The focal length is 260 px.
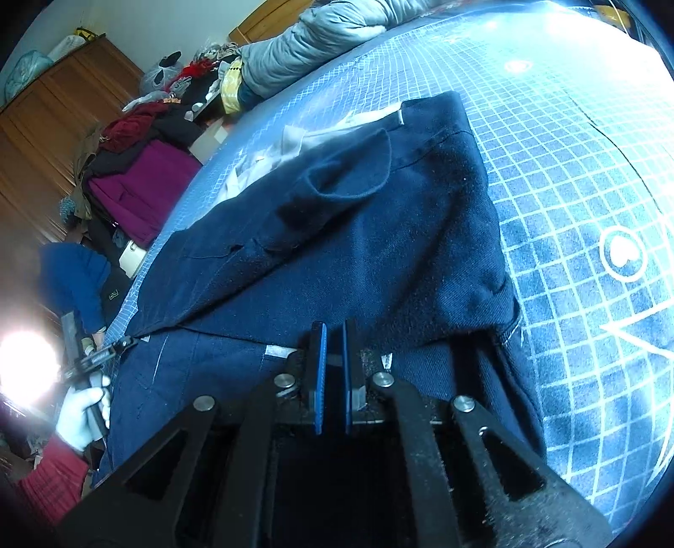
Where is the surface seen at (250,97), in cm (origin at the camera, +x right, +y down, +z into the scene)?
(-40.8, -87.6, 103.2)

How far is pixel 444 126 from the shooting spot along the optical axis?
14.8 centimetres

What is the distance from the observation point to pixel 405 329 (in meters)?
0.108

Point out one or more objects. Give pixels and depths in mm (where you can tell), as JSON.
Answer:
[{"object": "magenta cloth", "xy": [143, 189], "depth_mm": 939}, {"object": "navy garment", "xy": [378, 236], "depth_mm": 144}, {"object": "wooden wardrobe", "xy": [49, 126]}]

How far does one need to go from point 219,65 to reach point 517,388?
179.8 cm

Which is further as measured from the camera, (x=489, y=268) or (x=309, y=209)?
(x=309, y=209)

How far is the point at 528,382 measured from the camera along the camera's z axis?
0.241ft

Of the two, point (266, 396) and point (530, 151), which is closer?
point (266, 396)

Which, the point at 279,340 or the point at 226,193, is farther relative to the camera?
the point at 226,193

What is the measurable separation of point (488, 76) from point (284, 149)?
0.284m

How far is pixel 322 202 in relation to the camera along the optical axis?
0.157m

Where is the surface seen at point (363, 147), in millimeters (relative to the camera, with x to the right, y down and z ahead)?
(23, -95, 179)

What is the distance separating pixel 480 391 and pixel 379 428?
4.7cm

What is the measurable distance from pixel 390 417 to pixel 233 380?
0.413ft

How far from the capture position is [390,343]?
0.363 feet

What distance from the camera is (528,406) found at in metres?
0.069

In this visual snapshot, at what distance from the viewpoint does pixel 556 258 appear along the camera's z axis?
87 mm

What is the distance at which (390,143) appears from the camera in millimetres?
178
